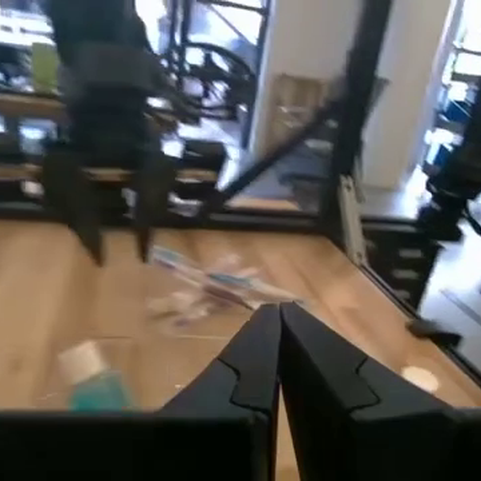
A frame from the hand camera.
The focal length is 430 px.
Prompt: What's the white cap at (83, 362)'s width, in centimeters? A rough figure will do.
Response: 3 centimeters

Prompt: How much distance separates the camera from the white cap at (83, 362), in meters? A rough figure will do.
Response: 0.37 meters

